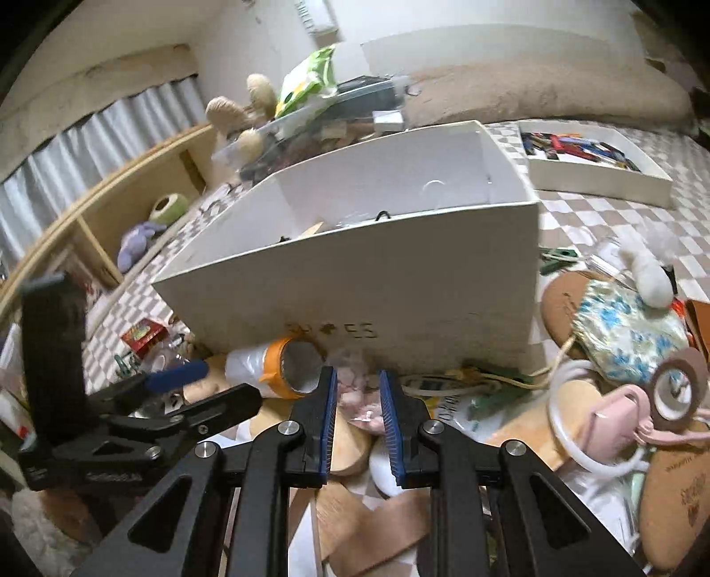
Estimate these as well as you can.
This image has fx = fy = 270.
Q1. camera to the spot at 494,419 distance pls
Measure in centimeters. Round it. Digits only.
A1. 13

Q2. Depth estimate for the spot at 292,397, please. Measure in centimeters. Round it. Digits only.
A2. 16

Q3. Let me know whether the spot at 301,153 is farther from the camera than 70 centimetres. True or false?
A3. false

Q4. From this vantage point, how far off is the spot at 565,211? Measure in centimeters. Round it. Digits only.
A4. 26

